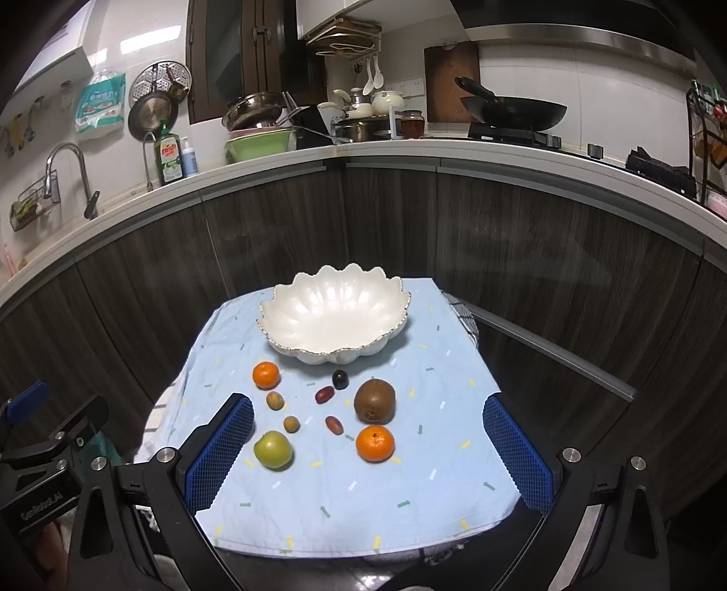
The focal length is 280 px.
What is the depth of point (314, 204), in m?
0.822
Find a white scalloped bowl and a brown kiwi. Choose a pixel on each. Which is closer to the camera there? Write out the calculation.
White scalloped bowl: at (336, 317), depth ~ 58.1 cm
Brown kiwi: at (375, 403), depth ~ 35.0 cm
Comparison: 35.0 < 58.1
Closer: brown kiwi
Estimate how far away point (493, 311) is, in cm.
62.2
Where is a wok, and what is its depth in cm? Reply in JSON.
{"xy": [498, 112], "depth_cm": 51.8}
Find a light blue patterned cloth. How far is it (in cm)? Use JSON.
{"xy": [445, 487], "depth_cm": 27.6}
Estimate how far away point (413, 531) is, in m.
0.233
